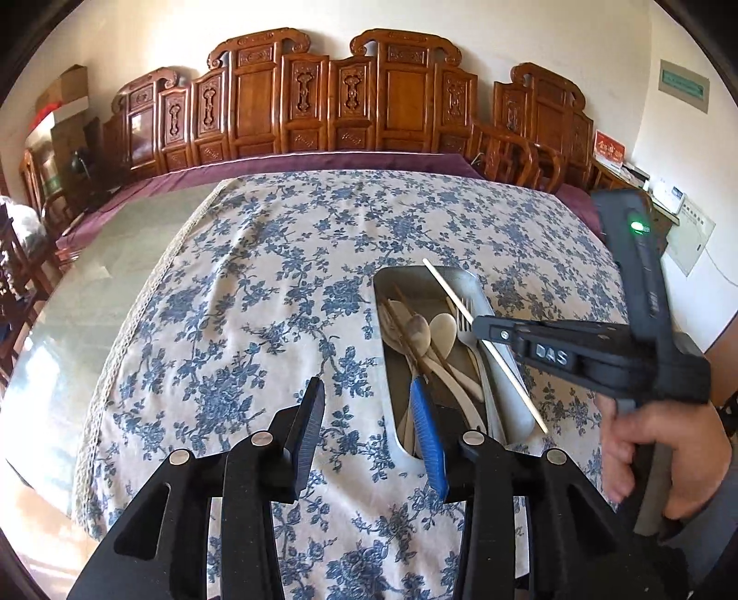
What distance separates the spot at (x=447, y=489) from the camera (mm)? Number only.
61

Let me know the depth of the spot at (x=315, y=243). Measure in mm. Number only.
423

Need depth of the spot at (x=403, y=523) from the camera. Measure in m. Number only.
0.186

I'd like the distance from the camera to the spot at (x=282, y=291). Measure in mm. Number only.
355

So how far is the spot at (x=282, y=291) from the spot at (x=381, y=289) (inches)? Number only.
5.3

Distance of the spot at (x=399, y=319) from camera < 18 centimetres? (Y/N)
N

